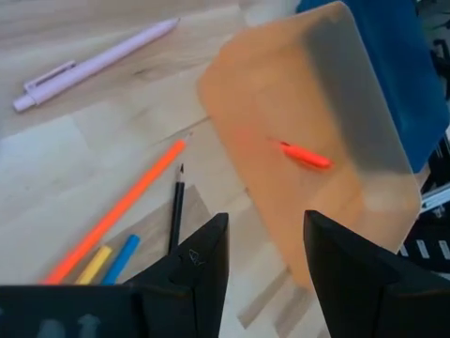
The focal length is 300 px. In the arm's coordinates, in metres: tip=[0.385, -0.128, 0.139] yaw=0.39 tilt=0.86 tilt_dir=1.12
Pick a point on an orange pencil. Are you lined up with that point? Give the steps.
Orange pencil: pixel (108, 221)
Spot straight below the gripper: (123, 226)
Offset right in the picture ≈ -0.011 m
Offset up in the picture ≈ 0.004 m
Picture right, in the arm's axes = (cos(yaw), sin(yaw)) = (cos(0.39), sin(0.39)) = (0.925, 0.380)
Picture up, in the arm's axes = (-sin(yaw), cos(yaw)) = (-0.380, 0.925)
Move = offset right * picture right + offset up * picture up = -0.011 * (0.925, 0.380) + 0.004 * (-0.380, 0.925) = (-0.012, 0.000) m
Target = tip + move = (0.385, -0.128) + (-0.012, 0.000) = (0.373, -0.128) m
Distance to move = sqrt((-0.012)^2 + 0.000^2) = 0.012 m
Lined up (within 0.02 m)? 0.012 < 0.02, so yes
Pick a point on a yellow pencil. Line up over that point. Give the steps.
Yellow pencil: pixel (101, 254)
Spot straight below the gripper: (123, 226)
Offset right in the picture ≈ -0.014 m
Offset up in the picture ≈ -0.019 m
Picture right, in the arm's axes = (cos(yaw), sin(yaw)) = (cos(0.39), sin(0.39)) = (0.925, 0.380)
Picture up, in the arm's axes = (-sin(yaw), cos(yaw)) = (-0.380, 0.925)
Move = offset right * picture right + offset up * picture up = -0.014 * (0.925, 0.380) + (-0.019) * (-0.380, 0.925) = (-0.006, -0.023) m
Target = tip + move = (0.385, -0.128) + (-0.006, -0.023) = (0.379, -0.151) m
Distance to move = sqrt((-0.006)^2 + (-0.023)^2) = 0.024 m
Lined up to begin with (within 0.02 m)? 0.024 >= 0.02, so no
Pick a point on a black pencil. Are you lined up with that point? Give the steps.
Black pencil: pixel (179, 193)
Spot straight below the gripper: (123, 226)
Offset right in the picture ≈ 0.041 m
Offset up in the picture ≈ 0.025 m
Picture right, in the arm's axes = (cos(yaw), sin(yaw)) = (cos(0.39), sin(0.39)) = (0.925, 0.380)
Picture up, in the arm's axes = (-sin(yaw), cos(yaw)) = (-0.380, 0.925)
Move = offset right * picture right + offset up * picture up = 0.041 * (0.925, 0.380) + 0.025 * (-0.380, 0.925) = (0.028, 0.039) m
Target = tip + move = (0.385, -0.128) + (0.028, 0.039) = (0.413, -0.089) m
Distance to move = sqrt(0.028^2 + 0.039^2) = 0.048 m
Lined up (within 0.02 m)? 0.048 >= 0.02, so no
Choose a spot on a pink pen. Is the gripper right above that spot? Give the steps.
Pink pen: pixel (41, 88)
Spot straight below the gripper: (123, 226)
Offset right in the picture ≈ -0.058 m
Offset up in the picture ≈ 0.085 m
Picture right, in the arm's axes = (cos(yaw), sin(yaw)) = (cos(0.39), sin(0.39)) = (0.925, 0.380)
Picture up, in the arm's axes = (-sin(yaw), cos(yaw)) = (-0.380, 0.925)
Move = offset right * picture right + offset up * picture up = -0.058 * (0.925, 0.380) + 0.085 * (-0.380, 0.925) = (-0.086, 0.057) m
Target = tip + move = (0.385, -0.128) + (-0.086, 0.057) = (0.299, -0.071) m
Distance to move = sqrt((-0.086)^2 + 0.057^2) = 0.103 m
Lined up (within 0.02 m)? 0.103 >= 0.02, so no
